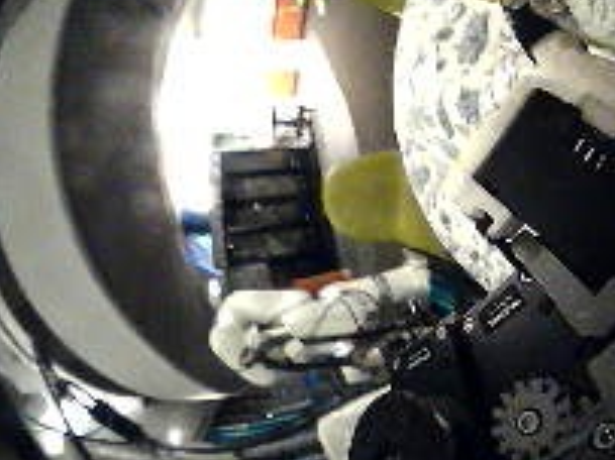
How much distance separates the camera from the spot at column 243, row 313 in centimetres? Format: JSON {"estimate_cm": 60.6}
how far apart the spot at column 228, row 152 and the spot at column 431, row 28
Answer in centimetres. Format: JSON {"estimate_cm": 411.6}
Which one is farther, camera-wise: the spot at column 431, row 28 or the spot at column 228, row 152? Format: JSON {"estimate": "spot at column 228, row 152"}
What's farther from the viewpoint: the spot at column 419, row 183 or the spot at column 492, row 101? Format: JSON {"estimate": "spot at column 419, row 183"}
What's the range from the camera to the spot at column 189, row 155 in centimetres? Format: JSON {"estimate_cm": 391.4}
Next, the distance between the spot at column 243, row 313 and the spot at column 189, row 155. Answer in centimetres. Format: JSON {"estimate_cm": 412.5}
